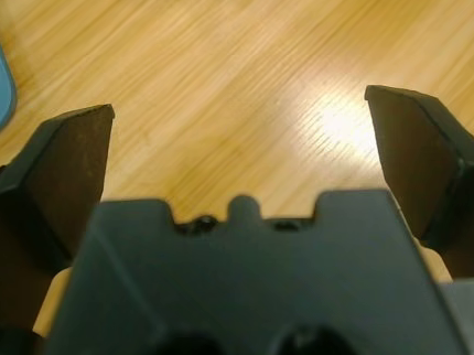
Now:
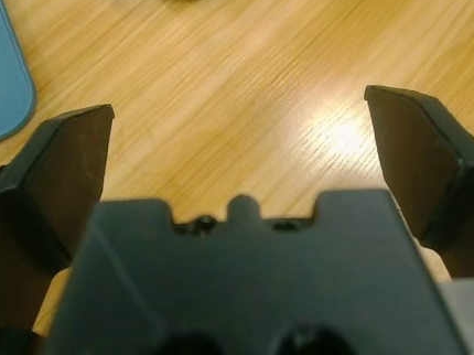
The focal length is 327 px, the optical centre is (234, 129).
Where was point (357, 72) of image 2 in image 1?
[381, 72]
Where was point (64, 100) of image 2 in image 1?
[48, 99]
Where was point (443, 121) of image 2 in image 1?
on the gripper
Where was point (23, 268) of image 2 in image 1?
on the gripper
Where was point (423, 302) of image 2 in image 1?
on the gripper
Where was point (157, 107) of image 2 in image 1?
[155, 108]
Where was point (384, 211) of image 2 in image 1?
on the gripper
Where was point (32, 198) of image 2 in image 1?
on the gripper
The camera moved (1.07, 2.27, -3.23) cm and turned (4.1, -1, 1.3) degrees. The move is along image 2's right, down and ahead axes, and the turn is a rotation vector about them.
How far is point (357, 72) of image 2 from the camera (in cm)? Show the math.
In image 1: (381, 72)
Lens distortion: small
Corrected for the turn = (381, 72) rotated by (-4.1, 1, -1.3) degrees = (385, 92)
Disparity in x = 385 - 357 = 28 px
Pixels from centre = 385 - 234 = 151 px
Depth = (focal length * move right - pixels from centre * move ahead) / disparity = (327 * 1.07 - 151 * (-3.23)) / 28 = (349.89 - (-487.73)) / 28 = 837.62 / 28 = 29.9 cm
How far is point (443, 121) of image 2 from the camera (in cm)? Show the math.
In image 1: it moves with the camera, so can't triangulate
Depth by eye ≈ 8.6 cm
